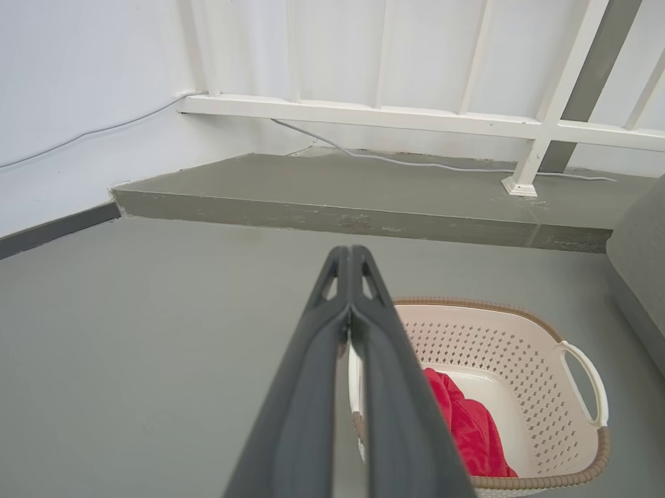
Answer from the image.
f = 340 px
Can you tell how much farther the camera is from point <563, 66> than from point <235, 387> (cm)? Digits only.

14.1

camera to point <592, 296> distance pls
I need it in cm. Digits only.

70.0

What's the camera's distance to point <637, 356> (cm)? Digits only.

58.6

